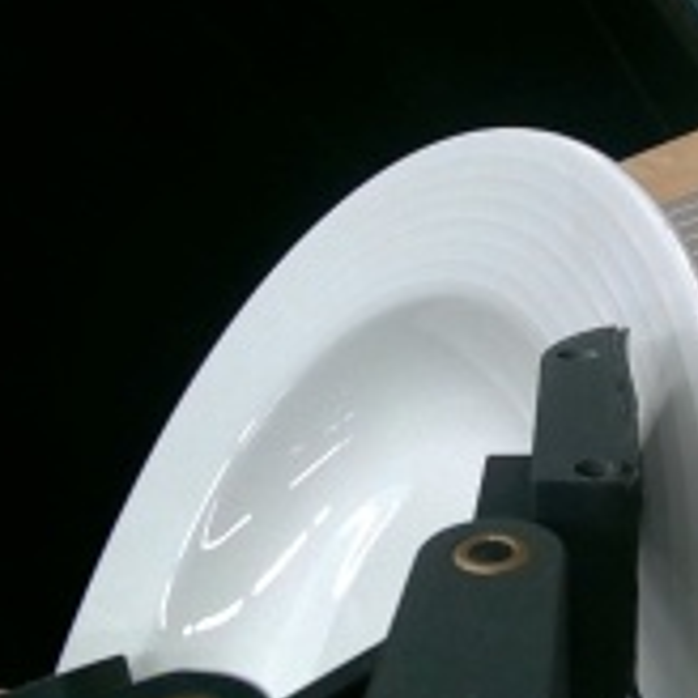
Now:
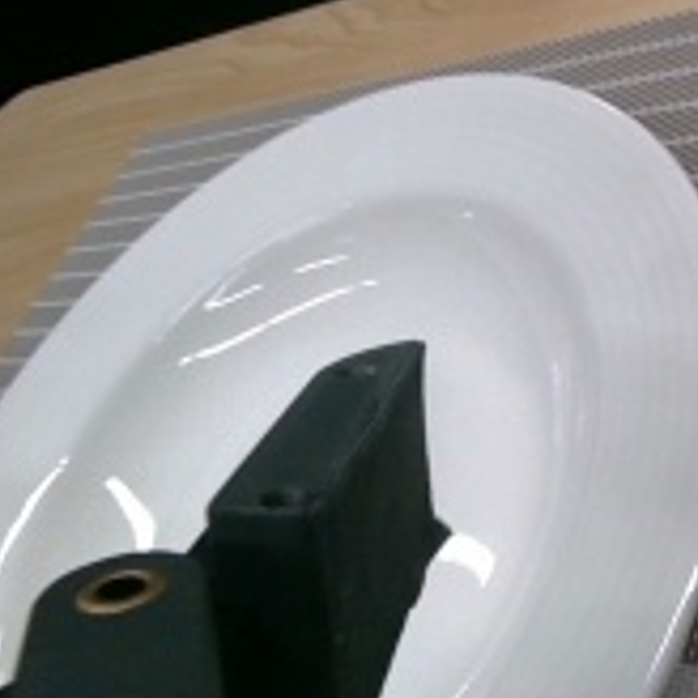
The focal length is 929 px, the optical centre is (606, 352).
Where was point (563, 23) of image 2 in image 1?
out of view
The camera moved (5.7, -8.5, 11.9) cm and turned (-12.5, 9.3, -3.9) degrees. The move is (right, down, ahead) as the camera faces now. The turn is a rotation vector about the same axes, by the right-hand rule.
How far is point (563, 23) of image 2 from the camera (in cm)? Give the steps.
Match in image 1: out of view, so can't triangulate
Depth by eye ≈ 28.6 cm
